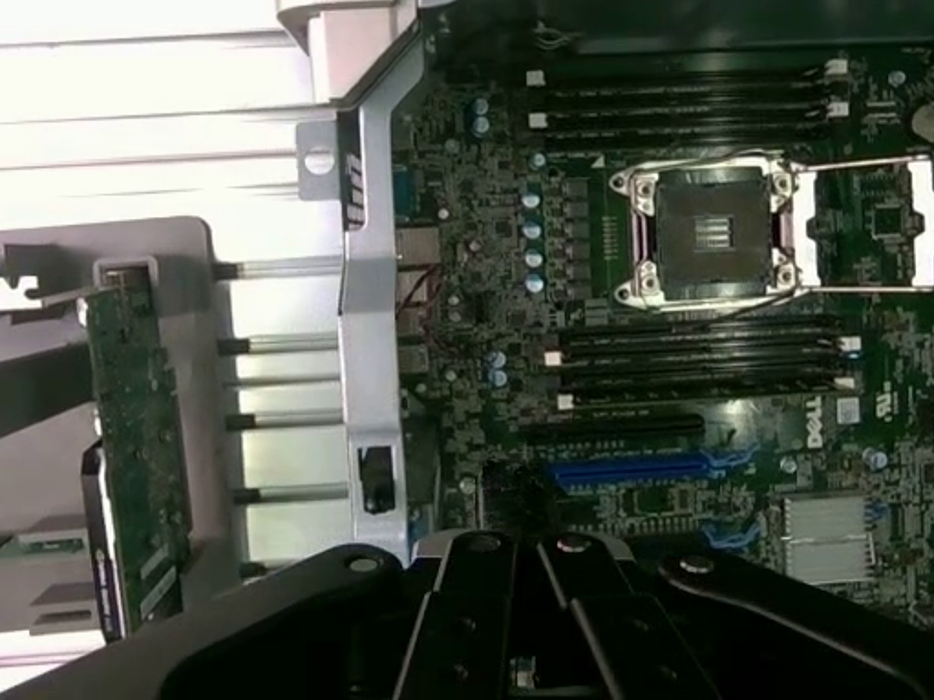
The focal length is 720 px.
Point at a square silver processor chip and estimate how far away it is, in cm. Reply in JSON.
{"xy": [825, 527], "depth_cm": 36.6}
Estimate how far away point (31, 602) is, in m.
0.352
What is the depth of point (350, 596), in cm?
9.3
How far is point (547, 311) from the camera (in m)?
0.362
